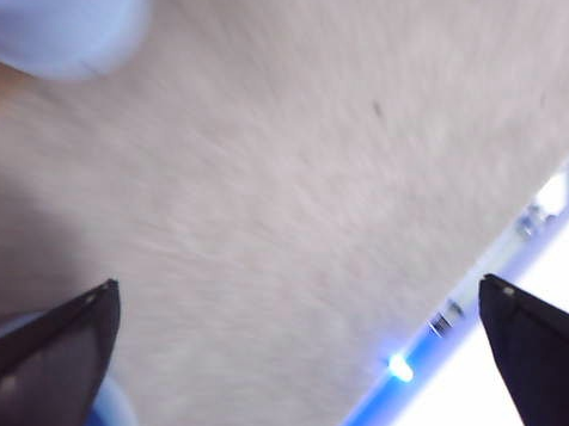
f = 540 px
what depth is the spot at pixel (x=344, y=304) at 351 millimeters
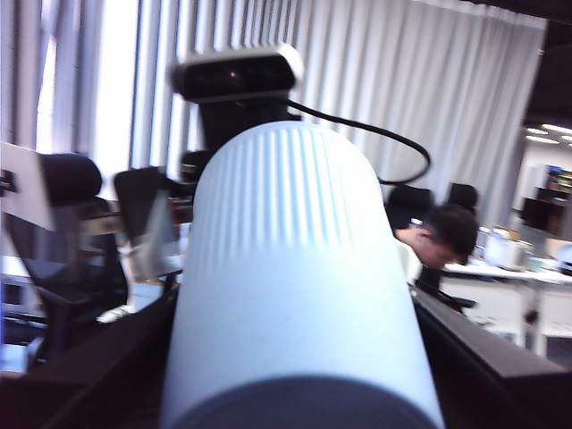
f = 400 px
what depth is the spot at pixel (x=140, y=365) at 102 millimeters
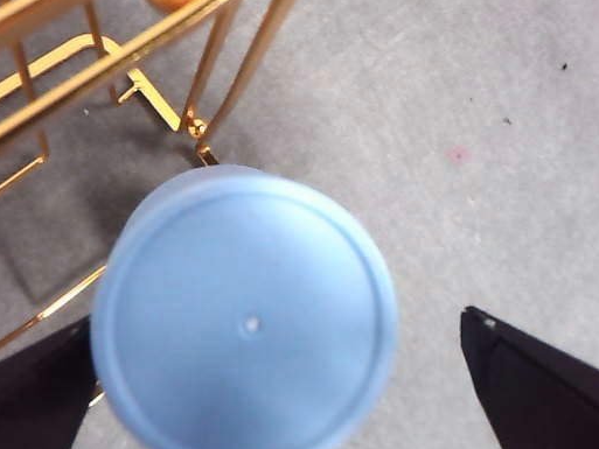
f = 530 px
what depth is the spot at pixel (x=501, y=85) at 303 millimeters
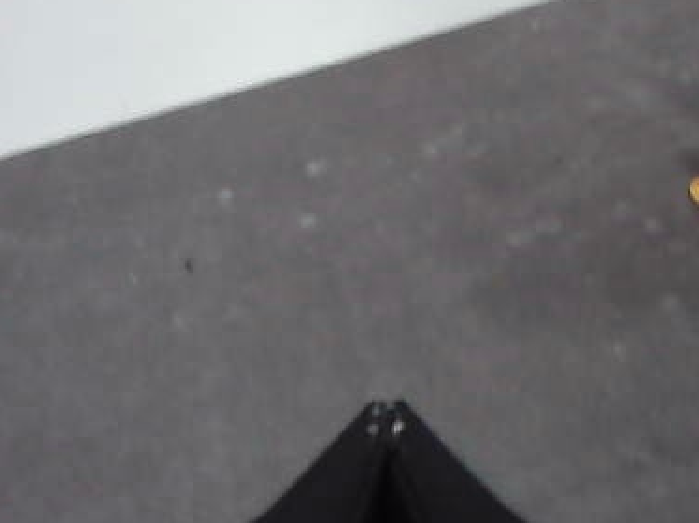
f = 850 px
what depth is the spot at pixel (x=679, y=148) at 494 millimeters
